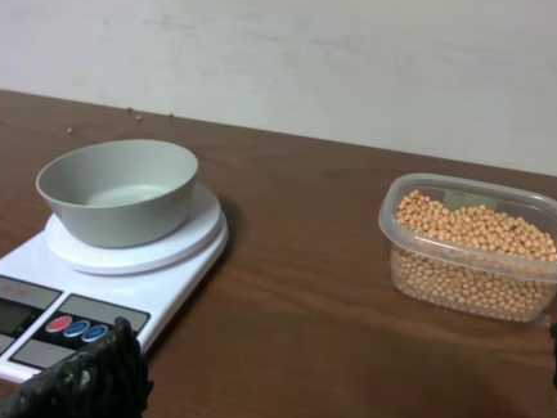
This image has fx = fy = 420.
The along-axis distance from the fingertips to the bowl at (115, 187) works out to 28 cm.
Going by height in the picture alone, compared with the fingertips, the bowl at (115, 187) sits higher.
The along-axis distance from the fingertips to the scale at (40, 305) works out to 16 cm.
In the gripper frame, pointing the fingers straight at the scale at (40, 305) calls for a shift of 21 cm to the left and 12 cm down.
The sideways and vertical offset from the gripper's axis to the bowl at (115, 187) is 21 cm to the left and 8 cm down.
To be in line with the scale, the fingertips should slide 21 cm to the left.
